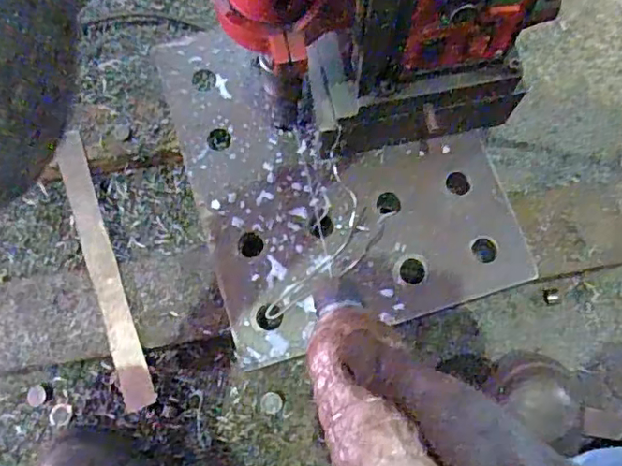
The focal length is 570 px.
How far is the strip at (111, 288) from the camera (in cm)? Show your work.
Endpoints: (63, 135), (143, 408)
Physical span ≈ 30.6 cm
Apparent span = √((143 - 63)² + (408 - 135)²) = 284 px
Distance from the camera = focal length × physical span / apparent span = 570 × 30.6 / 284 = 61.4 cm
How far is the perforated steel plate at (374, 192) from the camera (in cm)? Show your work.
Endpoints: (204, 31), (297, 357)
Physical span ≈ 35.5 cm
Apparent span = √((297 - 204)² + (357 - 31)²) = 339 px
Distance from the camera = focal length × physical span / apparent span = 570 × 35.5 / 339 = 59.7 cm
